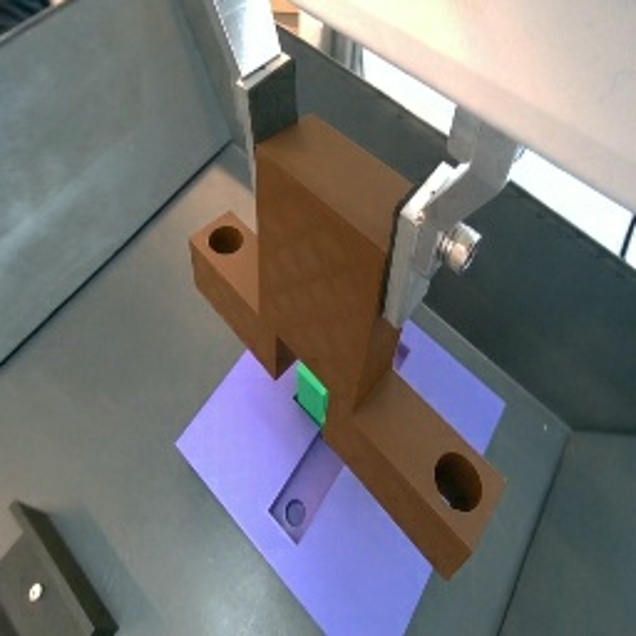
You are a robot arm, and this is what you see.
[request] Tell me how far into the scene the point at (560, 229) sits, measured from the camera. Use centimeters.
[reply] about 35.7 cm
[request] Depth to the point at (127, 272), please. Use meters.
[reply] about 0.497 m
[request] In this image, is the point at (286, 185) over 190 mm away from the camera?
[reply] no
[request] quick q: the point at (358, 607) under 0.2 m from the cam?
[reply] no
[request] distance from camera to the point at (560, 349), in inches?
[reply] about 15.9 in
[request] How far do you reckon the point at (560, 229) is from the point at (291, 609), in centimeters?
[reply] about 36.5 cm
